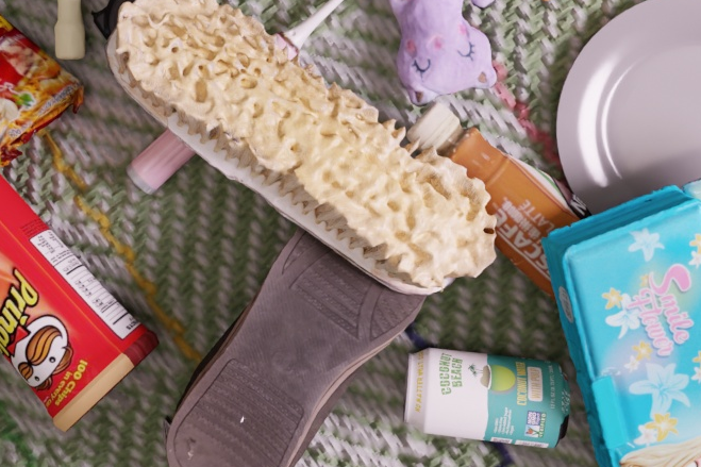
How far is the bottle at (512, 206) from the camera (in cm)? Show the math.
Edges: (406, 134), (548, 270)
True size: about 12.7 cm
Size in the image = sqrt((548 - 406)^2 + (270 - 134)^2) = 197 px
Focal length: about 980 px
Distance from the camera = focal length * true size / size in the image = 980 * 12.7 / 197 = 63.2 cm
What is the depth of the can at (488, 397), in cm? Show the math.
Edges: (407, 388), (571, 407)
True size: about 10.8 cm
Size in the image = sqrt((571 - 407)^2 + (407 - 388)^2) = 165 px
Distance from the camera = focal length * true size / size in the image = 980 * 10.8 / 165 = 64.1 cm
